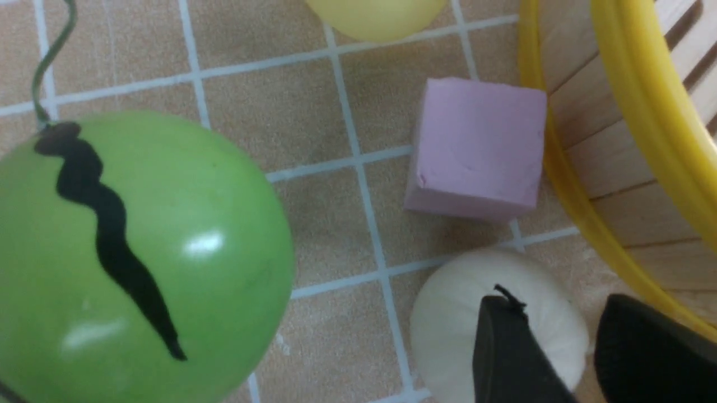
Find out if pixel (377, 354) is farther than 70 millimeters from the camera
yep
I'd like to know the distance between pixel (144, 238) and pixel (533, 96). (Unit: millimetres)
roughly 113 millimeters
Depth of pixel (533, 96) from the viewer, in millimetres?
roughly 150 millimeters
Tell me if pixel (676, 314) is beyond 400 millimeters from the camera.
nope
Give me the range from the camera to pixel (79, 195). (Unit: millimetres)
roughly 98 millimeters
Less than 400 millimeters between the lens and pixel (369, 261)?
yep
